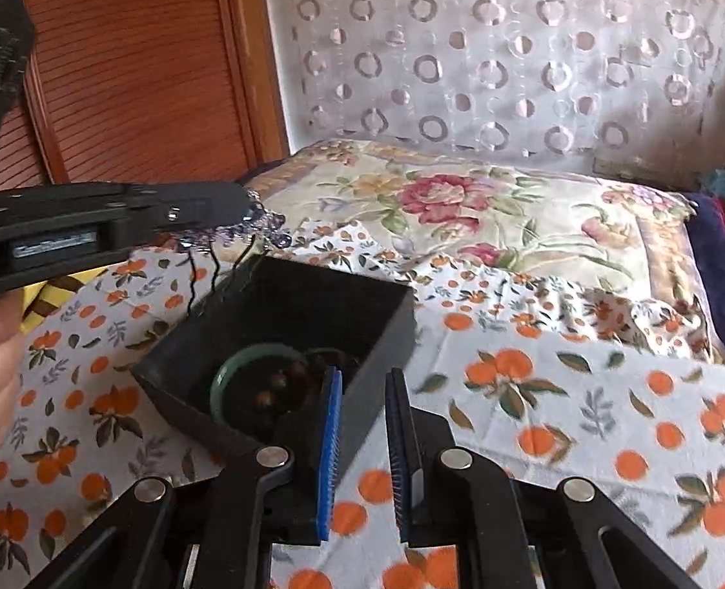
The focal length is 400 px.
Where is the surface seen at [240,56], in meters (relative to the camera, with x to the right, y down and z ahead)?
(-0.413, -0.799, 1.121)

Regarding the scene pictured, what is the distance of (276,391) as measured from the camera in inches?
8.37

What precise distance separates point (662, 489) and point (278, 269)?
0.941 ft

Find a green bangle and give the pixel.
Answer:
[229,369]

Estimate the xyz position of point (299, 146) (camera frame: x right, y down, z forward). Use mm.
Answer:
(-387, -908, 2313)

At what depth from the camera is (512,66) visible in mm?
1566

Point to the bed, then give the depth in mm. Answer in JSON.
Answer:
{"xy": [591, 403], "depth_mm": 212}

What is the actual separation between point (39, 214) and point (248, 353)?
0.187 meters

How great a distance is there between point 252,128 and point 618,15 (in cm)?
167.5

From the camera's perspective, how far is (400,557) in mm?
161

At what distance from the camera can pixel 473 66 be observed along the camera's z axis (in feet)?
5.401

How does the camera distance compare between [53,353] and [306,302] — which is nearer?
[306,302]

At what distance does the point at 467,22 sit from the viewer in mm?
1516

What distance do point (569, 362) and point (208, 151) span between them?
3.951 ft

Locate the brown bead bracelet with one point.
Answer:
[288,388]

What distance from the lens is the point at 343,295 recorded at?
259 millimetres

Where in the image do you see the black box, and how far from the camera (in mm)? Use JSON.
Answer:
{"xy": [301, 313], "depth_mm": 283}

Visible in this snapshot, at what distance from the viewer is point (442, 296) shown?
732mm

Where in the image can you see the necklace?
[250,229]

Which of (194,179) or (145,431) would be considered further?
(194,179)

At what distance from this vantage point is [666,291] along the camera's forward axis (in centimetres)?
65.7

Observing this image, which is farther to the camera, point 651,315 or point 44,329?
point 651,315
